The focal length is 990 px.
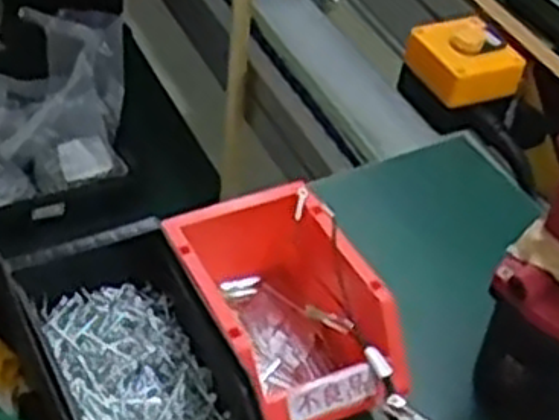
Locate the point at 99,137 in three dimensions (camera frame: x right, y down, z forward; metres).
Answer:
(-0.305, -0.123, 1.672)

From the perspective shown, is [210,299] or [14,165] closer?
[210,299]

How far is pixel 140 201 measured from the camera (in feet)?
5.761

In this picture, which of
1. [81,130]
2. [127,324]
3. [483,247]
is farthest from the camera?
[81,130]

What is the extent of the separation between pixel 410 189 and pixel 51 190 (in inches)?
38.71

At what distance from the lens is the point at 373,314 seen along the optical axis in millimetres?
621

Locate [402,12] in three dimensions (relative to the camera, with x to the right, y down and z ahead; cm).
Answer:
(14.1, -22.7, 117.7)

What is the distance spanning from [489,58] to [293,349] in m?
0.361

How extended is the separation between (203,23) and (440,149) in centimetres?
109.9

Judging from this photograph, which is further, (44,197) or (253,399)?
(44,197)

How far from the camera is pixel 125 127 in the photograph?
6.016 ft

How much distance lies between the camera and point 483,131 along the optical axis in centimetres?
92.0

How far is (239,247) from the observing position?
0.728 metres

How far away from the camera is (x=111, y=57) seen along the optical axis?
177.5 cm

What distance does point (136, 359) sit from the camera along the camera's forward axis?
0.613 meters

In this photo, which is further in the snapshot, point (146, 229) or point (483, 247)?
point (483, 247)

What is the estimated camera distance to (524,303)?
590 millimetres

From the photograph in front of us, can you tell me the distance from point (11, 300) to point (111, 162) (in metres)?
1.113

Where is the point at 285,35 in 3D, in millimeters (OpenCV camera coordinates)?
(13, -414, 2395)

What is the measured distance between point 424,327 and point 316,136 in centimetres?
68.8

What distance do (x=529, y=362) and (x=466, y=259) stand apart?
22.9cm

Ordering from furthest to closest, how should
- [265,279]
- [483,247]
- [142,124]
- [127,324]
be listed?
1. [142,124]
2. [483,247]
3. [265,279]
4. [127,324]

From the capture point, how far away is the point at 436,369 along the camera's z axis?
85.4 cm
